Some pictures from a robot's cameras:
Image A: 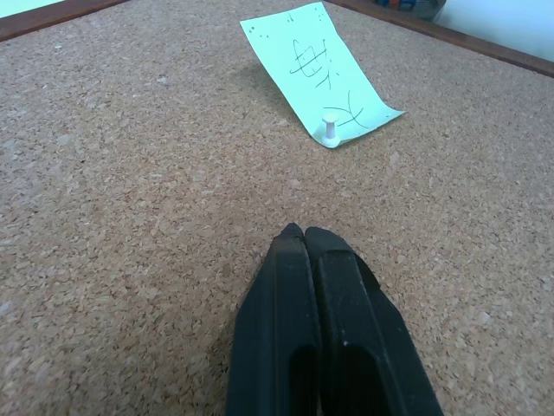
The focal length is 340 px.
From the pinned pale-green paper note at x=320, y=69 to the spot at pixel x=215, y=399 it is 0.138 m.
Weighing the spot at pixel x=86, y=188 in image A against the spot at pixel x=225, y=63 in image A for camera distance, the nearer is the spot at pixel x=86, y=188 in image A.
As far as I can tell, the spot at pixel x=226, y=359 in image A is 0.084 m from the camera.
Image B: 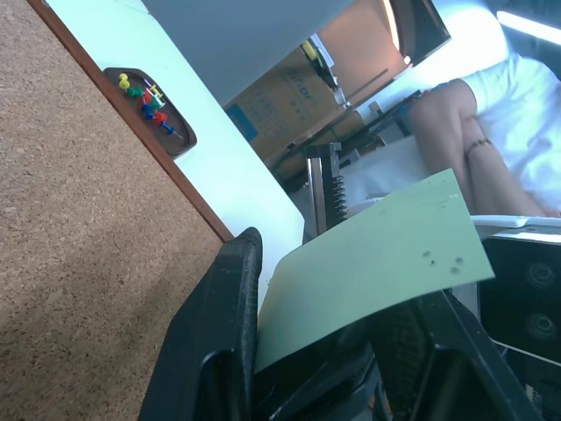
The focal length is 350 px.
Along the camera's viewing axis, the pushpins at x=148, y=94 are 0.315 m out.
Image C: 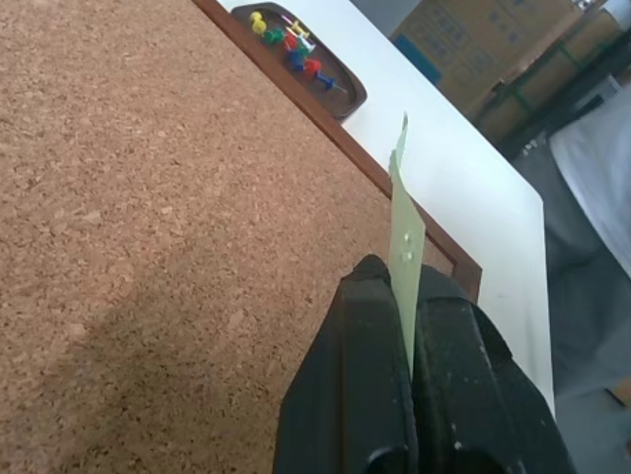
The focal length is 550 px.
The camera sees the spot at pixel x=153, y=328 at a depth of 0.144 m.
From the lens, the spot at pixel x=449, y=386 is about 0.061 m away.
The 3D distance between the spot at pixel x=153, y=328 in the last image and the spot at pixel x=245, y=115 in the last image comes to 0.126 m.
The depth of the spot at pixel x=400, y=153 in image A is 0.143 m.
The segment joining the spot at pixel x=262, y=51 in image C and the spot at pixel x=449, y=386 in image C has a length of 0.263 m.
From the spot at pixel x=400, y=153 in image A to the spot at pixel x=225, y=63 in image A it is 0.098 m.
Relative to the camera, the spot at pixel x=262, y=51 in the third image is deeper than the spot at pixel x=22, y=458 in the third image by 0.185 m.
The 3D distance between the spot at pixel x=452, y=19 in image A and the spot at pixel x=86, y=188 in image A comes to 0.300 m.
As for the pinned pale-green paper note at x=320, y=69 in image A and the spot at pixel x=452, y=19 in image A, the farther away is the spot at pixel x=452, y=19 in image A.
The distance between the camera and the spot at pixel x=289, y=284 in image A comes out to 0.069 m.
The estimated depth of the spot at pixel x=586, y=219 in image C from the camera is 0.772 m.
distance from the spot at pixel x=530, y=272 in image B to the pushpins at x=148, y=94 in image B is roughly 0.315 m
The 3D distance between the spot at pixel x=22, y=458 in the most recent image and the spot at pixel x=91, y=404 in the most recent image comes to 0.017 m.
